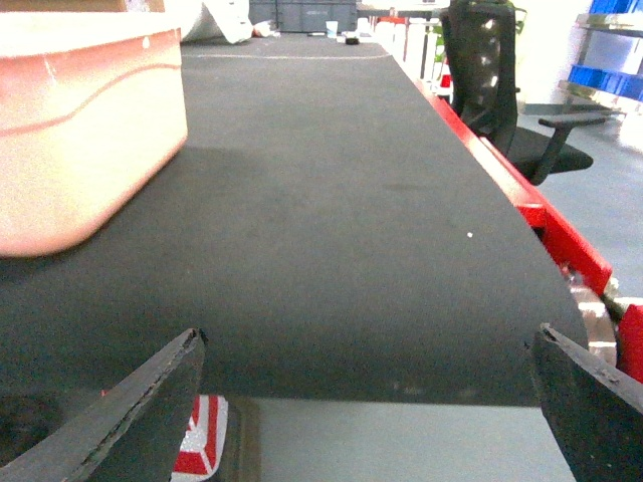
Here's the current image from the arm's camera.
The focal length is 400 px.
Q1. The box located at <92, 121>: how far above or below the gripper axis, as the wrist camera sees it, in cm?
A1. 0.7 centimetres up.

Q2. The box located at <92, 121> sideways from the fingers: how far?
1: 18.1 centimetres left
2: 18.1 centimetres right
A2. 1

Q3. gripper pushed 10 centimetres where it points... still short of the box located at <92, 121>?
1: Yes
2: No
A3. 1

